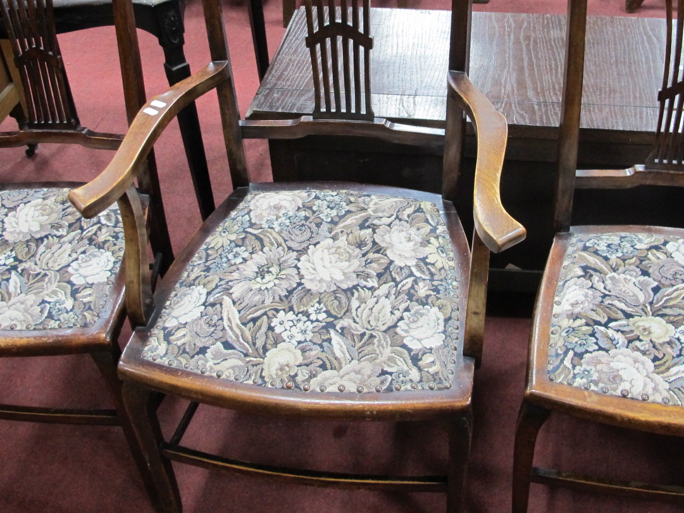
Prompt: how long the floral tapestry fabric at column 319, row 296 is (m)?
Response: ~0.465 m

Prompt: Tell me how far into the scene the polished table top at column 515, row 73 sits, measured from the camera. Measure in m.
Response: ~2.074 m

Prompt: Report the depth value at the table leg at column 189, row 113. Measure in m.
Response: ~1.975 m

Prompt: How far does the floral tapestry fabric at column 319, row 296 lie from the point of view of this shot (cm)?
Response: ~162.4 cm

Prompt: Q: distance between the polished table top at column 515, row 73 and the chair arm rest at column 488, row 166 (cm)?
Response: ~61.8 cm

